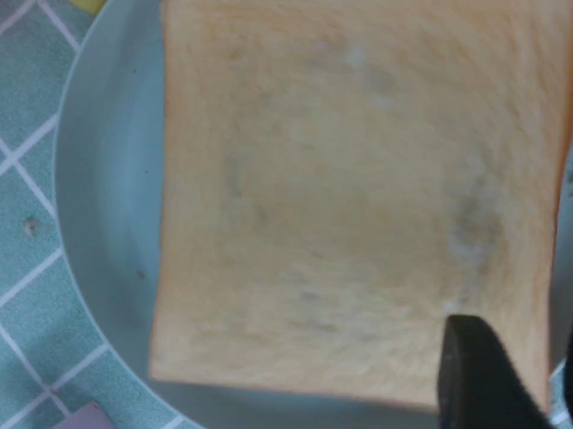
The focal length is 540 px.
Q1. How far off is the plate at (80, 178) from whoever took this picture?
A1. ~19.7 centimetres

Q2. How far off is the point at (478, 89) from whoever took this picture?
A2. ~14.6 centimetres

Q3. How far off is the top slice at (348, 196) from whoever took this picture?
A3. ~15.7 centimetres

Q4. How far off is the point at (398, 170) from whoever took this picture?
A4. ~15.3 centimetres

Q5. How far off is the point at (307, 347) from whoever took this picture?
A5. ~15.8 centimetres

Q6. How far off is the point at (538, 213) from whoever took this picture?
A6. ~14.5 centimetres

